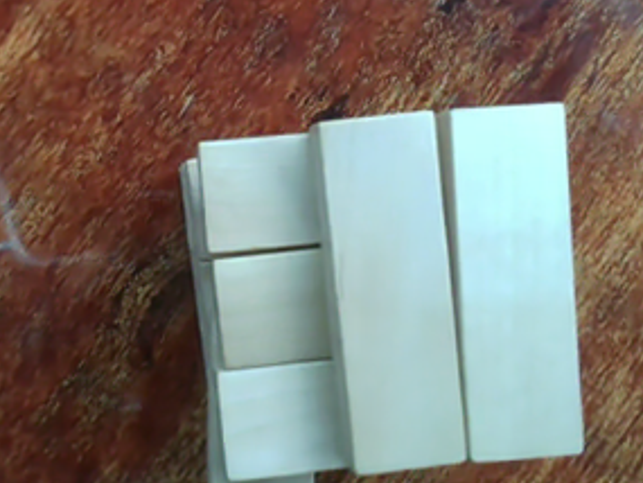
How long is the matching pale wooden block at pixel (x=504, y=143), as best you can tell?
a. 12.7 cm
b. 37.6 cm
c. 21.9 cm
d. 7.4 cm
d.
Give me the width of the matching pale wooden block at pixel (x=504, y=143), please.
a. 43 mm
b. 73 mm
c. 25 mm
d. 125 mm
c.
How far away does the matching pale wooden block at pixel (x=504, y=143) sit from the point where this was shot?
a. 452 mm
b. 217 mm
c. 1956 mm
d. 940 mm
b.
